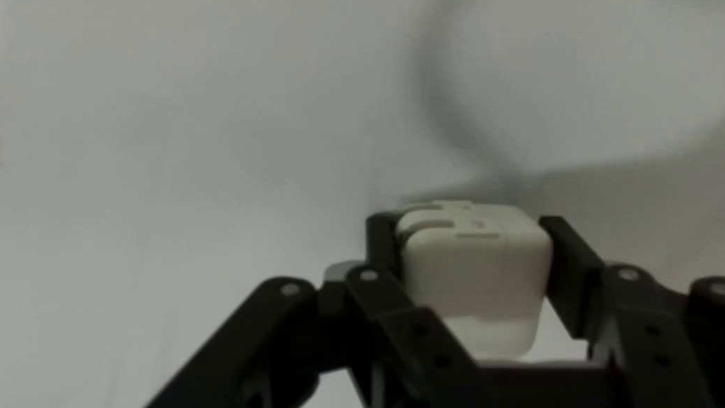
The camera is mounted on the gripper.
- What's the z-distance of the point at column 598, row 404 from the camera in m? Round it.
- Looks like 0.09 m.
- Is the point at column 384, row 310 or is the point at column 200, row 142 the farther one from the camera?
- The point at column 200, row 142, it's more distant.
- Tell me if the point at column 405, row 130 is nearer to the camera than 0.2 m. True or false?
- True.
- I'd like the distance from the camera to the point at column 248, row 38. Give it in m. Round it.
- Looks like 0.14 m.
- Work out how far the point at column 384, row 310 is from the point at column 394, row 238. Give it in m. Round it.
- The distance is about 0.05 m.
